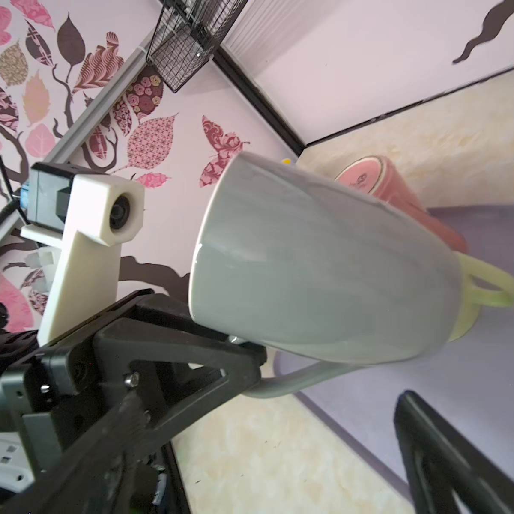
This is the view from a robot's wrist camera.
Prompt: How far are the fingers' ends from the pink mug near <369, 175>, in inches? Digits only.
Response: 10.6

